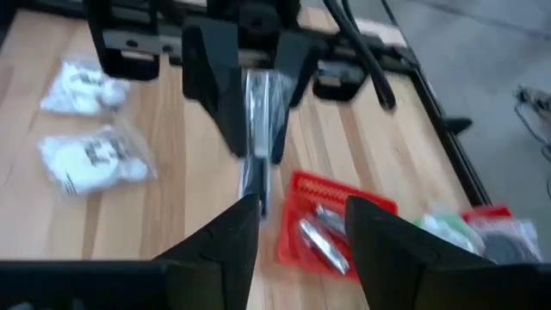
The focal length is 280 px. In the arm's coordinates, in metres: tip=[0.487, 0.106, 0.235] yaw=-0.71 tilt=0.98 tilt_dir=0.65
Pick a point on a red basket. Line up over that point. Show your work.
Red basket: pixel (312, 189)
Spot straight below the gripper: (217, 290)
Offset right in the picture ≈ 0.106 m
Offset up in the picture ≈ 0.122 m
Picture right, in the arm's axes = (cos(yaw), sin(yaw)) = (cos(-0.71), sin(-0.71)) = (0.758, -0.652)
Picture up, in the arm's axes = (-sin(yaw), cos(yaw)) = (0.652, 0.758)
Move = offset right × picture right + offset up × picture up = 0.106 × (0.758, -0.652) + 0.122 × (0.652, 0.758) = (0.160, 0.023) m
New position = tip + move = (0.487, 0.106) + (0.160, 0.023) = (0.647, 0.129) m
Length of the move = √(0.160² + 0.023²) = 0.162 m
Lined up before moving (within 0.02 m)? 0.162 ≥ 0.02, so no
